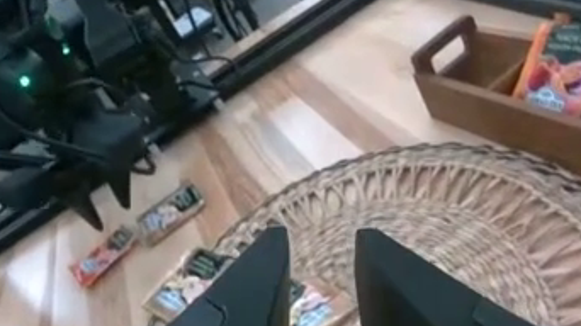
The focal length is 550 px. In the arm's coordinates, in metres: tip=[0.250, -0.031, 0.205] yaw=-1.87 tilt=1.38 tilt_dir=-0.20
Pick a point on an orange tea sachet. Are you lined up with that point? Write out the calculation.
Orange tea sachet: at (569, 53)
Where the gripper would land if lowered straight down: below the image
Gap right in the image ≈ 0.145 m
Gap up in the image ≈ 0.280 m
Image right, in the arm's axes = (cos(yaw), sin(yaw)) = (cos(-1.87), sin(-1.87)) = (-0.295, -0.956)
Image up, in the arm's axes = (-sin(yaw), cos(yaw)) = (0.956, -0.295)
Move = gap right · image right + gap up · image up = 0.145 · (-0.295, -0.956) + 0.280 · (0.956, -0.295) = (0.225, -0.221) m
New position = tip + move = (0.250, -0.031) + (0.225, -0.221) = (0.475, -0.252) m
Distance to move = √(0.225² + (-0.221)²) = 0.315 m
Lined up (within 0.02 m)? 0.315 ≥ 0.02, so no
